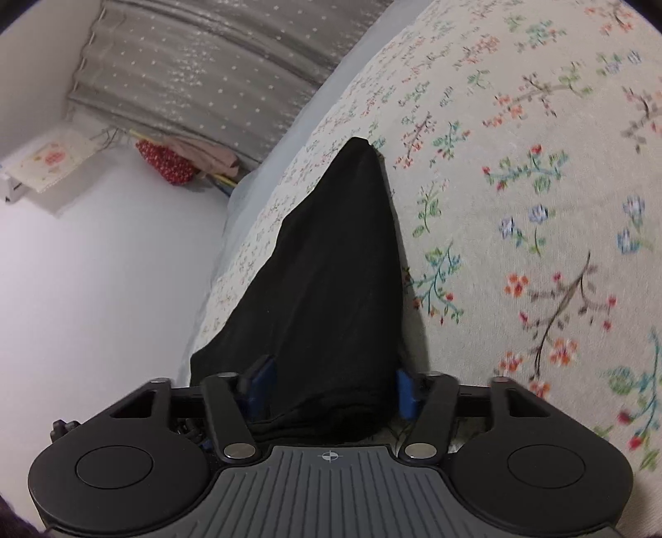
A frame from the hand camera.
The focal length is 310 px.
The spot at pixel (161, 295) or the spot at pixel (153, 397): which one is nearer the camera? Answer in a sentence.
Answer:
Looking at the spot at pixel (161, 295) and the spot at pixel (153, 397), what sits nearer the lens is the spot at pixel (153, 397).
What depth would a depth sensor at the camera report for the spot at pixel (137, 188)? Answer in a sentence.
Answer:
The spot at pixel (137, 188) appears at a camera distance of 1.91 m.
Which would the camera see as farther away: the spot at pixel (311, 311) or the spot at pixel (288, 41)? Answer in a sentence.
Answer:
Of the spot at pixel (311, 311) and the spot at pixel (288, 41), the one with the larger depth is the spot at pixel (288, 41).
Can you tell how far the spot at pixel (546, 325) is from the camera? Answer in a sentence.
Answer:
The estimated depth of the spot at pixel (546, 325) from the camera is 0.09 m.
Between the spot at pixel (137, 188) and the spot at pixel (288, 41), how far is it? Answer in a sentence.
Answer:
The Euclidean distance from the spot at pixel (288, 41) to the spot at pixel (137, 188) measures 1.56 m.
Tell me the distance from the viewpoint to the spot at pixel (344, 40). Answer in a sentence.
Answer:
Measured from the camera, the spot at pixel (344, 40) is 1.66 m away.
